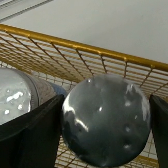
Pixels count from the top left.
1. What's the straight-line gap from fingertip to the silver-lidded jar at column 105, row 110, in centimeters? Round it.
approx. 4 centimeters
